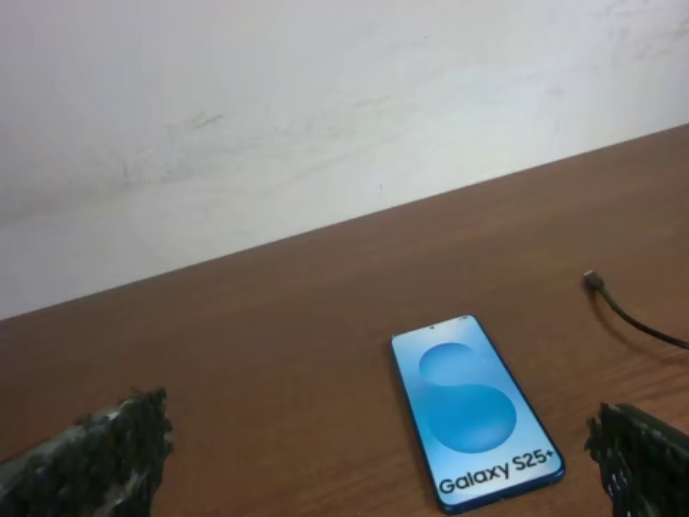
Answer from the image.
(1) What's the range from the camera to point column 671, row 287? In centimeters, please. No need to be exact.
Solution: I'd estimate 36 centimeters.
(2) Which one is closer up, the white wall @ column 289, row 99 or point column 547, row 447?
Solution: It looks like point column 547, row 447 is nearer.
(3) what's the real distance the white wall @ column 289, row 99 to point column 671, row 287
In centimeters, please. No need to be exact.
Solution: It's about 45 centimeters.
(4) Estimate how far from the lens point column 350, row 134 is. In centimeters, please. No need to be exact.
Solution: It's roughly 59 centimeters from the lens.
